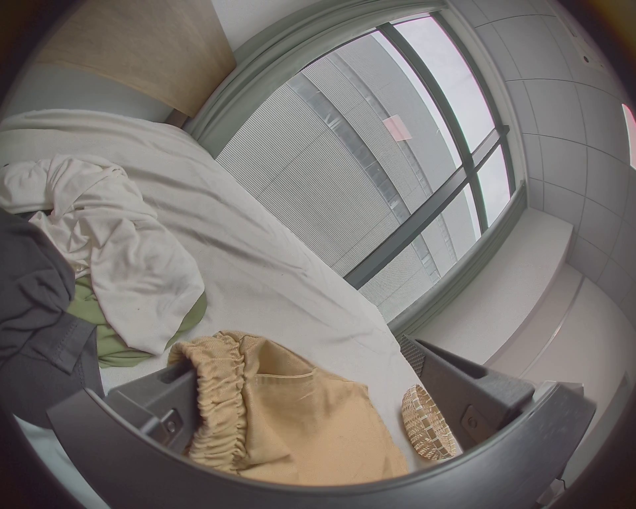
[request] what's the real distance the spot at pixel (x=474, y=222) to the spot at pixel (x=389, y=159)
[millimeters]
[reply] Close to 1210 millimeters.
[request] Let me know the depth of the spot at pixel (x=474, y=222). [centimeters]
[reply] About 138.0 centimeters.
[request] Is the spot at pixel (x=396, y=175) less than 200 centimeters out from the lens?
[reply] Yes.
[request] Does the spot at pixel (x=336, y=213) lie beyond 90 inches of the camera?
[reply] No.
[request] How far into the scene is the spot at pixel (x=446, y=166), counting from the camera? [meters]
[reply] I'd say 1.197 meters.
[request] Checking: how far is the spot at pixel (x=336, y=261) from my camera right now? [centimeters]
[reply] Estimated at 135.9 centimeters.
